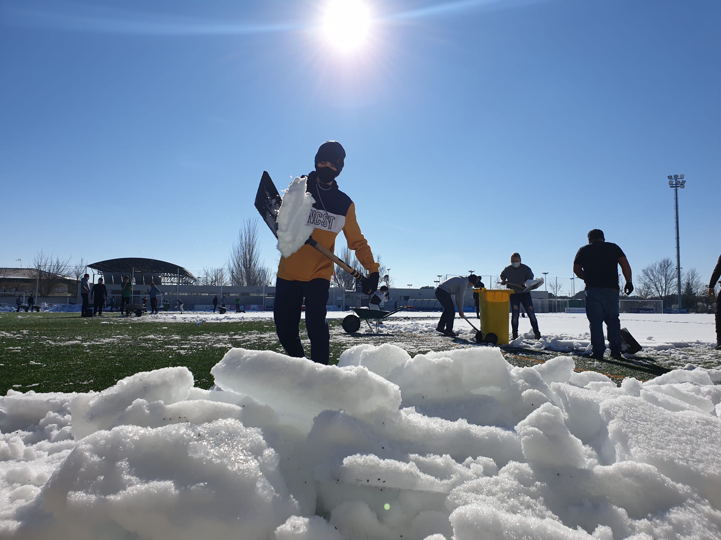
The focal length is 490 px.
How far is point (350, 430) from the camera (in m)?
1.867
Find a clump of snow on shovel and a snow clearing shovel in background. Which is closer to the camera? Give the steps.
Clump of snow on shovel: at (294, 217), depth ≈ 378.3 cm
Snow clearing shovel in background: at (269, 216), depth ≈ 424.0 cm
Comparison: 378.3 < 424.0
Closer: clump of snow on shovel
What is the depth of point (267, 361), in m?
2.071
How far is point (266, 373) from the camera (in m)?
2.029
